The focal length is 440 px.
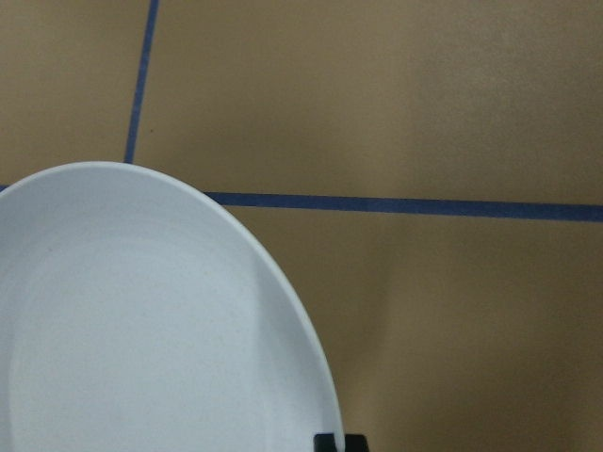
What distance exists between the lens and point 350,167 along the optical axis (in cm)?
31.2

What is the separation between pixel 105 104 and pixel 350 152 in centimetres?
24.0

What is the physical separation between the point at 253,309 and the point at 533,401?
183mm

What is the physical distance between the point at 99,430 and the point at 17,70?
411 mm

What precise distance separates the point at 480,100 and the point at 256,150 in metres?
0.163

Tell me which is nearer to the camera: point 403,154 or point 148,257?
point 148,257

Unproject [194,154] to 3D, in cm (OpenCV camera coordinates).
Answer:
(-8.9, -5.8, 35.9)

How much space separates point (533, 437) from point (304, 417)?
0.163m

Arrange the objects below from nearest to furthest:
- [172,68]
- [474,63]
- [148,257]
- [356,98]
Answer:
[148,257], [474,63], [356,98], [172,68]

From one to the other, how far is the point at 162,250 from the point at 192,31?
0.858 ft

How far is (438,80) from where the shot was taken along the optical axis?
29.9 centimetres

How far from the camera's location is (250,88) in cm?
35.0

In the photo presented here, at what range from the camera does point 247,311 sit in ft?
0.610

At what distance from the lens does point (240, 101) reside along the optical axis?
35.2cm

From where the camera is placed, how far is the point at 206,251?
0.186 meters

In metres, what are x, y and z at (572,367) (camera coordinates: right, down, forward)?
(0.155, 0.083, 0.250)

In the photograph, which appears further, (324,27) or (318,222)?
(324,27)

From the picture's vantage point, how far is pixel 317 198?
1.039 feet

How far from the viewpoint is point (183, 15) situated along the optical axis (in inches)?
15.17

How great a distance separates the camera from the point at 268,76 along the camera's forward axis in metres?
0.346

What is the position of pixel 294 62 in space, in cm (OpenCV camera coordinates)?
(-0.6, -12.6, 33.9)

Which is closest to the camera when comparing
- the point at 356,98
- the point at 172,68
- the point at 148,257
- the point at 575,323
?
the point at 148,257

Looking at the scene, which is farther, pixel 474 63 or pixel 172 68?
pixel 172 68
